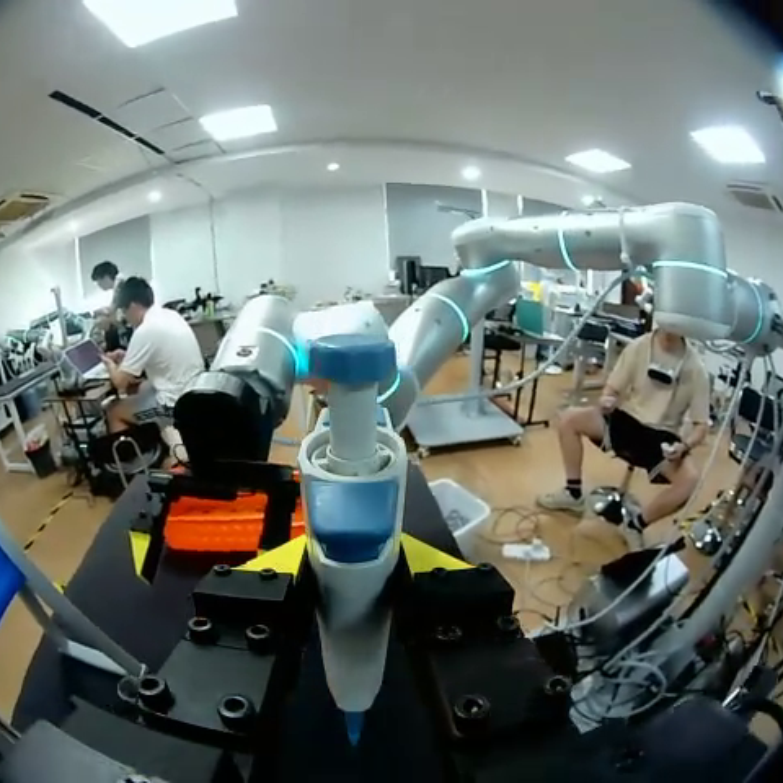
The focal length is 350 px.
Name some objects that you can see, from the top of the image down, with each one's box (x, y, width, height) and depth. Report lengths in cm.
black computer monitor: [395, 256, 26, 39], 490.2 cm
black computer monitor: [419, 266, 31, 24], 488.2 cm
black computer monitor: [191, 318, 34, 44], 373.0 cm
laptop: [64, 339, 44, 41], 180.1 cm
white plastic basket: [429, 478, 62, 82], 142.2 cm
orange plastic tray: [165, 493, 140, 60], 48.4 cm

